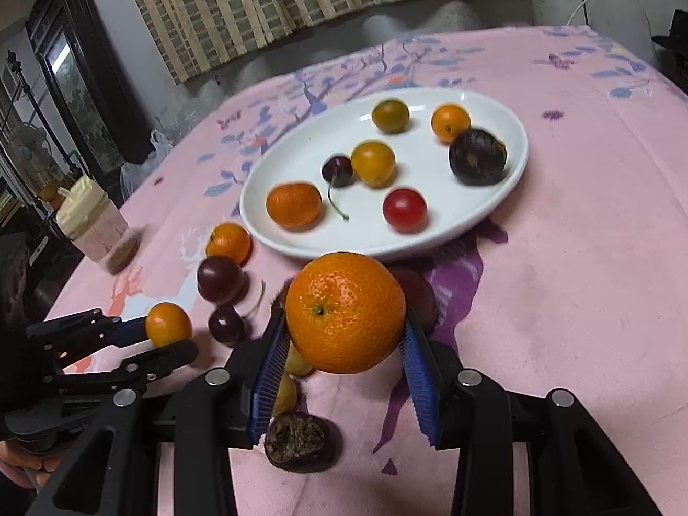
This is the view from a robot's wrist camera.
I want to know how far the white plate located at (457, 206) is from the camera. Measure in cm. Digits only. 22.4
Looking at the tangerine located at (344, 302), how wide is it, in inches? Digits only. 1.6
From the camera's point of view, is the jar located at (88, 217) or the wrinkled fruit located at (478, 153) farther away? jar
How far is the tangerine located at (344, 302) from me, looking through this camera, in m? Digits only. 0.099
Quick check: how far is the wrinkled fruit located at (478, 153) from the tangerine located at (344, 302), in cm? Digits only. 16.1
